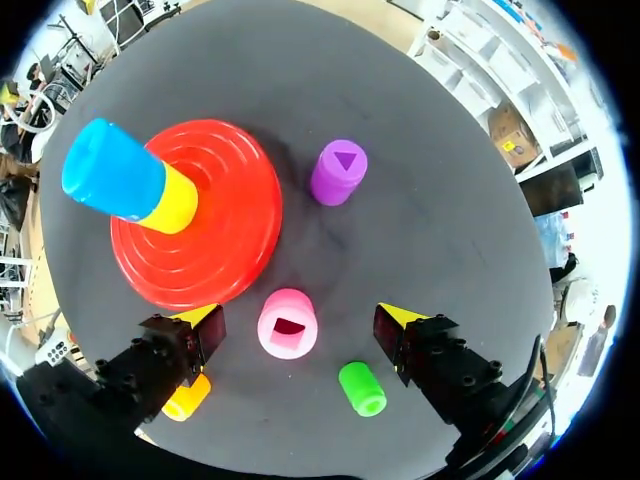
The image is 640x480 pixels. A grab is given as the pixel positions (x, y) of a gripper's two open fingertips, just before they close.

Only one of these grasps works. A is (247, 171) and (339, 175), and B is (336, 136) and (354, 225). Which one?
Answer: B

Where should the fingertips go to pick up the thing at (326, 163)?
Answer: [[304, 163], [365, 194]]

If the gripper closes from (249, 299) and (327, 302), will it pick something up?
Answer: Yes

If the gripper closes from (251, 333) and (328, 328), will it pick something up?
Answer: Yes

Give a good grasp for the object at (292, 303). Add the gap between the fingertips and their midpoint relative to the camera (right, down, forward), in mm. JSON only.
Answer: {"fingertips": [[248, 313], [327, 318]], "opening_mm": 56, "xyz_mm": [-14, 59, 140]}

